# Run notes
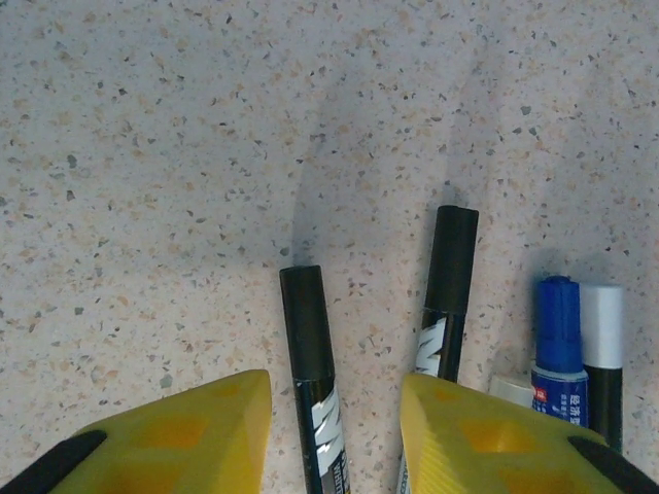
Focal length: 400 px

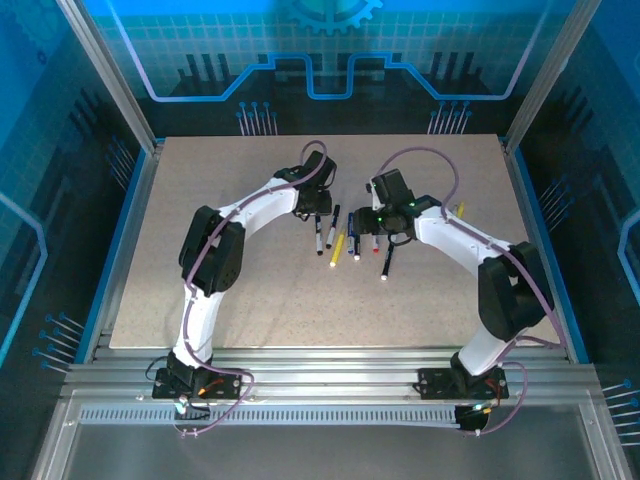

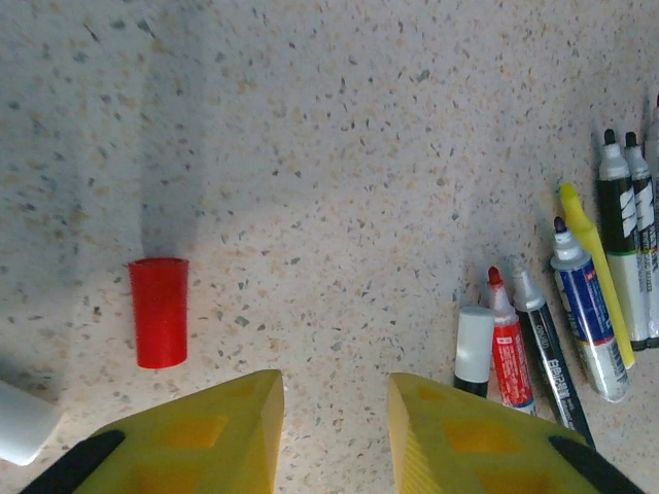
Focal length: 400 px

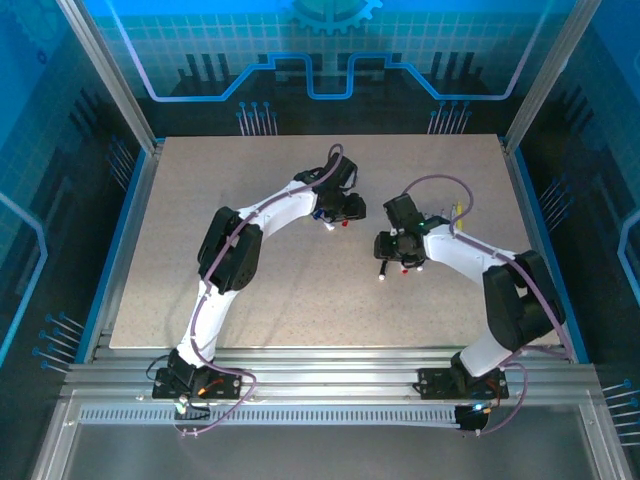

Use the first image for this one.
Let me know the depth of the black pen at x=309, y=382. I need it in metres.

0.135 metres

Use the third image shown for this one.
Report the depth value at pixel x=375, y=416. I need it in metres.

0.170 metres

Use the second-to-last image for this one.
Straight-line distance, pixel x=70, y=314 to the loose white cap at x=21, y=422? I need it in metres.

0.033 metres

